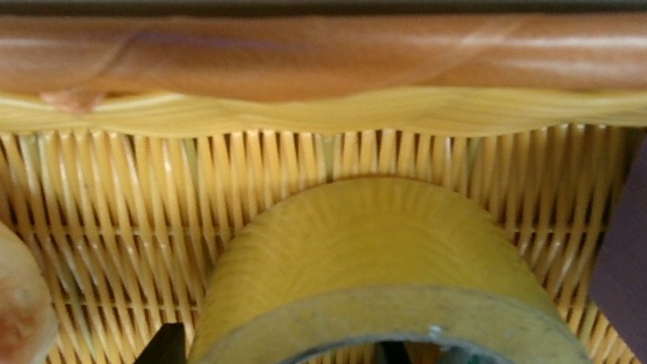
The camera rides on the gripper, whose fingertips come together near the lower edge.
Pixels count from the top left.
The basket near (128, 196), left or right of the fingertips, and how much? 45 millimetres to the left.
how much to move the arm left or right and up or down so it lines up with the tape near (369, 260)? 25 millimetres to the right / 51 millimetres up.
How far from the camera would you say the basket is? 141 millimetres.
